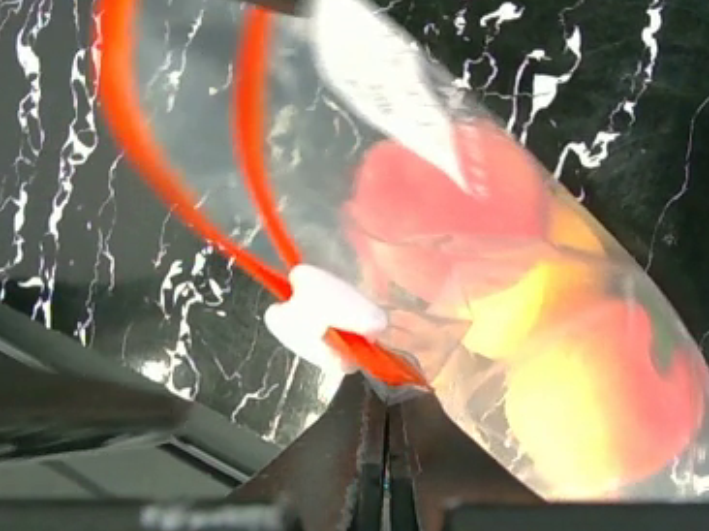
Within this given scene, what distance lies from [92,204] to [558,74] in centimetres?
32.3

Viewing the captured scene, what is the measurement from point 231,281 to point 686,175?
0.908 feet

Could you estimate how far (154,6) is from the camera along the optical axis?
50.9 centimetres

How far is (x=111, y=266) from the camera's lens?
527 mm

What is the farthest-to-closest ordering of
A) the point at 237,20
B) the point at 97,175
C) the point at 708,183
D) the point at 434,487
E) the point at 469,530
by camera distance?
the point at 97,175 → the point at 237,20 → the point at 708,183 → the point at 434,487 → the point at 469,530

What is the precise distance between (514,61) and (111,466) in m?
0.378

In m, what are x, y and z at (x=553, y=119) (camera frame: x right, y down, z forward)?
(0.107, -0.079, 0.402)

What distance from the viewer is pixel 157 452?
517 mm

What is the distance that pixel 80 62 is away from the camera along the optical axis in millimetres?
529

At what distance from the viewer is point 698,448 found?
376mm

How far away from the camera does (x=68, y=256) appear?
542 mm

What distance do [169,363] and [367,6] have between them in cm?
26.1

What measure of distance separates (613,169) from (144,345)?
0.322 m

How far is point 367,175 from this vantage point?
446mm

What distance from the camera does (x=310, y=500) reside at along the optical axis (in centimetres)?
7.8

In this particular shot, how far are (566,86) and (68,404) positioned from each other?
1.103 ft

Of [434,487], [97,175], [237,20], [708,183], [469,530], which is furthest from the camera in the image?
[97,175]

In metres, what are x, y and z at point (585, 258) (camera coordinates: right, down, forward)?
(0.123, -0.004, 0.396)

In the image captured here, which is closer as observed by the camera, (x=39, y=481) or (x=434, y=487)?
(x=434, y=487)

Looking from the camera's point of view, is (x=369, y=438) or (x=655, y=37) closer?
(x=369, y=438)

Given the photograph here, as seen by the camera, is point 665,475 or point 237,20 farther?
point 237,20

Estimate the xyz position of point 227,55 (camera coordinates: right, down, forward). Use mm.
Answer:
(-81, -134, 489)

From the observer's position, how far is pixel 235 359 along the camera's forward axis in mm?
491
